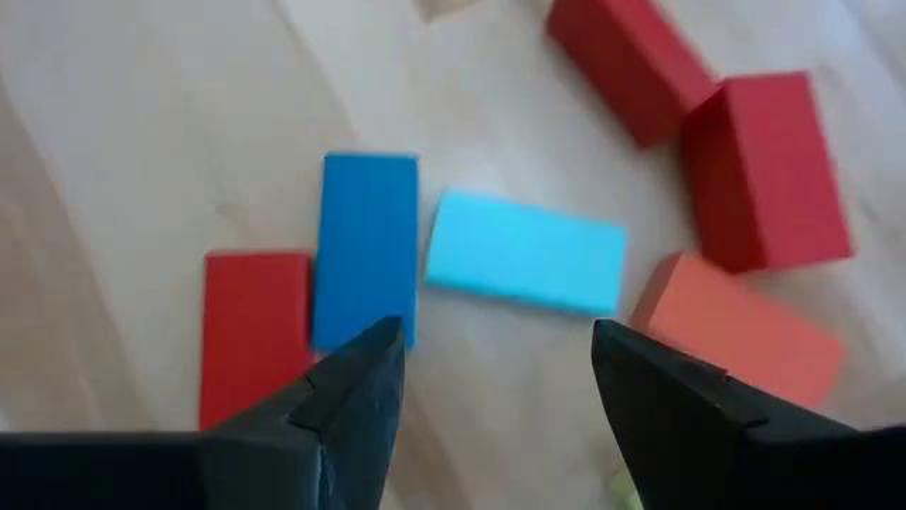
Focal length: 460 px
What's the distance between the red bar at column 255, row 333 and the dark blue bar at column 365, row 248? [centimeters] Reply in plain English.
About 4.0 cm, straight-line.
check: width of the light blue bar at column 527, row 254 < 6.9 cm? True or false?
True
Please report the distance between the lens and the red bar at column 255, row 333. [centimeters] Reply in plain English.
13.1 cm.
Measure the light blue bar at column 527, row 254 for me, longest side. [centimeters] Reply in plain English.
About 6.1 cm.
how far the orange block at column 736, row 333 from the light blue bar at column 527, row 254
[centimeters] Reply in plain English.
It comes to 7.0 cm.
